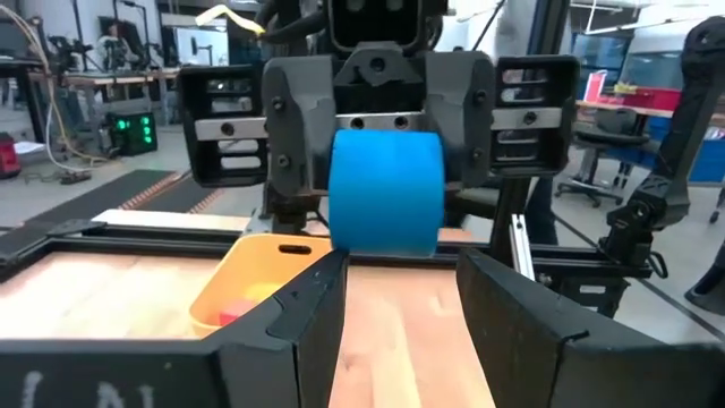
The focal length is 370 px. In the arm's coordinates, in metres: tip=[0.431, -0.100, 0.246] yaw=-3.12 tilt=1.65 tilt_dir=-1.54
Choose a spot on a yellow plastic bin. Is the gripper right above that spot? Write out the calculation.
Yellow plastic bin: at (265, 260)
Where the gripper would land: (399, 271)
Offset right in the picture ≈ -0.135 m
Offset up in the picture ≈ 0.365 m
Picture right, in the arm's axes = (cos(yaw), sin(yaw)) = (cos(-3.12), sin(-3.12)) = (-1.000, -0.022)
Picture up, in the arm's axes = (-sin(yaw), cos(yaw)) = (0.022, -1.000)
Move = offset right × picture right + offset up × picture up = -0.135 × (-1.000, -0.022) + 0.365 × (0.022, -1.000) = (0.143, -0.362) m
Target = tip + move = (0.431, -0.100) + (0.143, -0.362) = (0.574, -0.462) m
Distance to move = √(0.143² + (-0.362)²) = 0.389 m
Lined up (within 0.02 m)? 0.389 ≥ 0.02, so no
